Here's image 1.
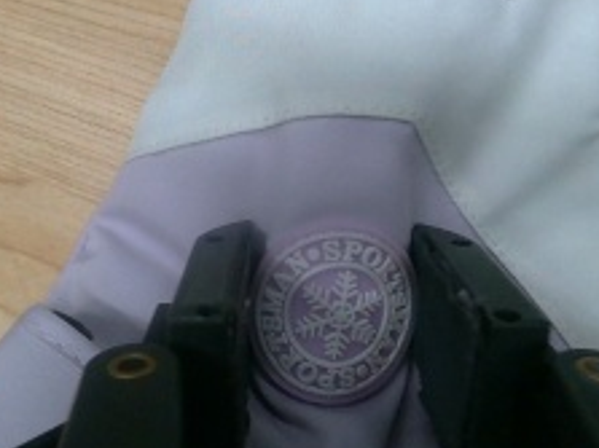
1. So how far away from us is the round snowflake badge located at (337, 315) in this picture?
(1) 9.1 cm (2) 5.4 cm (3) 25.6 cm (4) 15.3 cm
(1) 9.1 cm
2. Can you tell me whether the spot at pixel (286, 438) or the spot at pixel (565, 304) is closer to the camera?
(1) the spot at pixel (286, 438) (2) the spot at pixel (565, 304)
(1) the spot at pixel (286, 438)
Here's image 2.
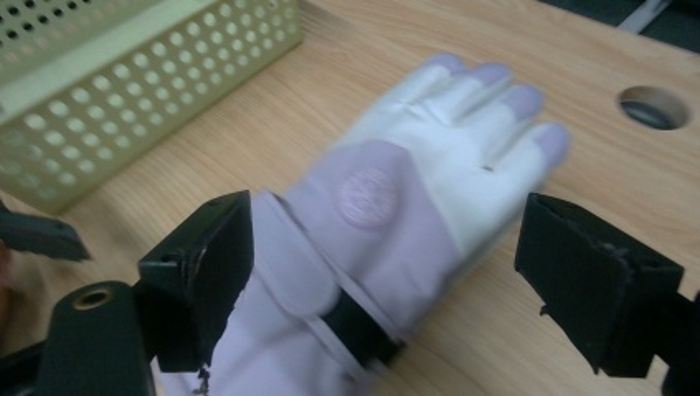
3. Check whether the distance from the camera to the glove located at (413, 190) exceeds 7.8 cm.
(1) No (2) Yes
(2) Yes
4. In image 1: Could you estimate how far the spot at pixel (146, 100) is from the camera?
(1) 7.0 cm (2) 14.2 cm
(2) 14.2 cm
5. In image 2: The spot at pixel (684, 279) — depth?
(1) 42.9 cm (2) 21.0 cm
(2) 21.0 cm
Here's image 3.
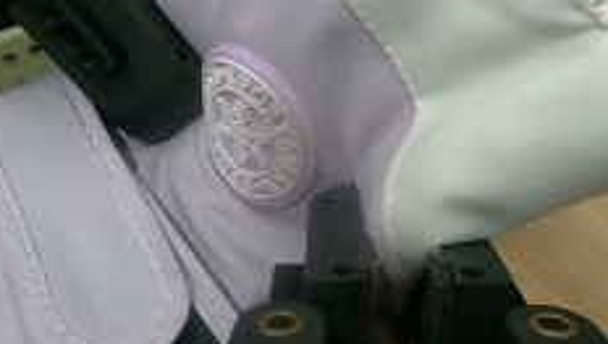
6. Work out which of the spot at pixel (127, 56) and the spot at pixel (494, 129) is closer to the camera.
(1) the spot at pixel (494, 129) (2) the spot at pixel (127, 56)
(1) the spot at pixel (494, 129)
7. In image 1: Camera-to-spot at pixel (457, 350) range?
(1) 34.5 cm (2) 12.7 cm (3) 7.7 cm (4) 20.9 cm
(3) 7.7 cm
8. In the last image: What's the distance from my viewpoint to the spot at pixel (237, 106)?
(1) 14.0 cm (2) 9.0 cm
(2) 9.0 cm
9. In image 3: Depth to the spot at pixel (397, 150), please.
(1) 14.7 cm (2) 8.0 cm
(2) 8.0 cm
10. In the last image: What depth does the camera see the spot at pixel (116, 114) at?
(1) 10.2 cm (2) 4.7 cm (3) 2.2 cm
(1) 10.2 cm
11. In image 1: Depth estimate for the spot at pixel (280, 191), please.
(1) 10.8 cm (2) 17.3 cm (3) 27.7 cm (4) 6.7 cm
(1) 10.8 cm
